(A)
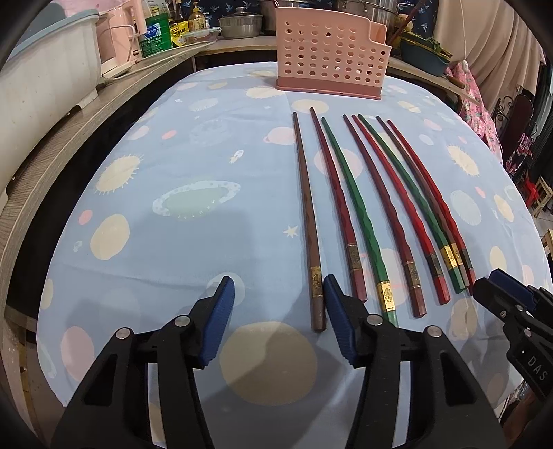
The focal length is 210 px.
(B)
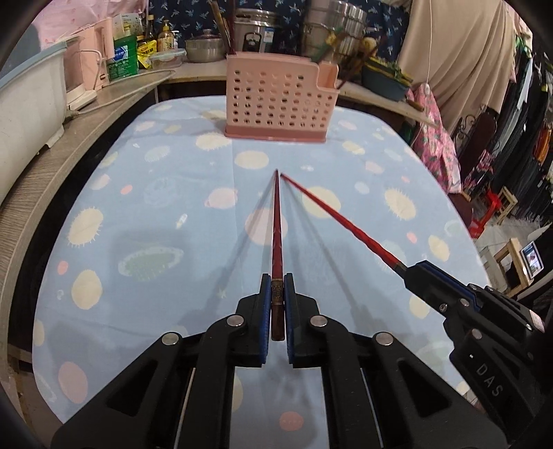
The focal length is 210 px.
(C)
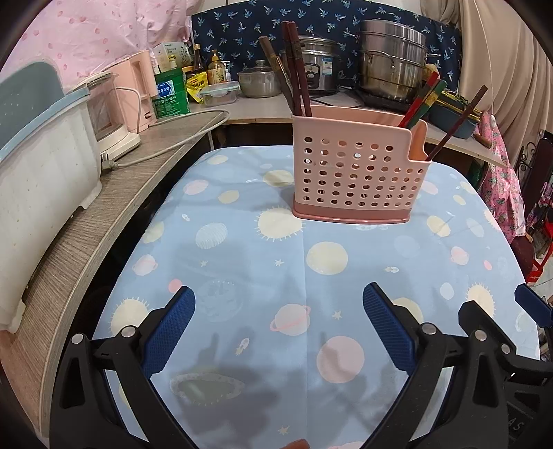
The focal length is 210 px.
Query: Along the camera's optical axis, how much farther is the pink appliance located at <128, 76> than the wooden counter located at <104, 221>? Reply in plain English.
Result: 5.2 inches behind.
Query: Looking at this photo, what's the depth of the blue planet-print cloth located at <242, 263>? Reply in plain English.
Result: Its depth is about 9.9 inches.
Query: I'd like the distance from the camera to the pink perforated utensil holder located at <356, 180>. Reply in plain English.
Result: It's 9.6 inches away.
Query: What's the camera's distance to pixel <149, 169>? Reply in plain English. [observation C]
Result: Close to 12.2 inches.
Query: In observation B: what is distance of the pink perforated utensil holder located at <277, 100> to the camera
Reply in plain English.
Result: Roughly 11.5 inches from the viewpoint.
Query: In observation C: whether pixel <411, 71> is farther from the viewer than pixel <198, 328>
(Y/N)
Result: Y
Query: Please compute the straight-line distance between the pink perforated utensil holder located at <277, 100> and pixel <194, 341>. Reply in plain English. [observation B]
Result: It's about 12.9 inches.
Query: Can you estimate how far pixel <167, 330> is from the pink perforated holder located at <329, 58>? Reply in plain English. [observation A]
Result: Looks like 14.2 inches.
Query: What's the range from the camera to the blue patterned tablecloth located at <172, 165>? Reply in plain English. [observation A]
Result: 7.4 inches, roughly.
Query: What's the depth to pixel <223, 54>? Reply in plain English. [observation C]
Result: 33.4 inches, roughly.
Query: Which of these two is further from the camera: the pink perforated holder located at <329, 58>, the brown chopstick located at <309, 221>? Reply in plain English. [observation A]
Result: It's the pink perforated holder.
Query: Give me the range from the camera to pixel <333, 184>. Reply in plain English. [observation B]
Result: 11.5 inches.
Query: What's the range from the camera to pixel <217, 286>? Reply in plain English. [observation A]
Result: Pixel <217, 286> sits about 4.9 inches away.
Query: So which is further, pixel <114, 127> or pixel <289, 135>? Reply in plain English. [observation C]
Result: That's pixel <289, 135>.
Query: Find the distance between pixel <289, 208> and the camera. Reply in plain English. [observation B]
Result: It's roughly 10.0 inches from the lens.
